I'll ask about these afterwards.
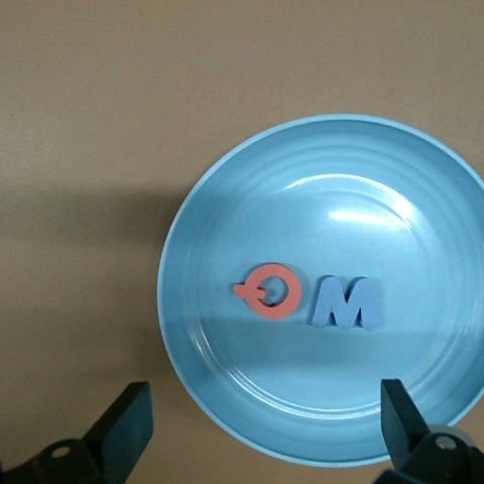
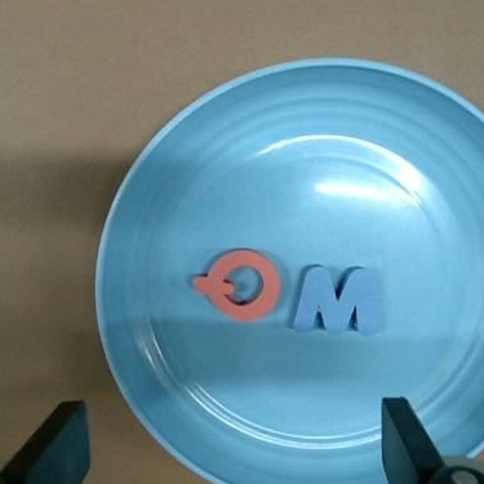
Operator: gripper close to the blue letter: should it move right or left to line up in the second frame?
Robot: Right
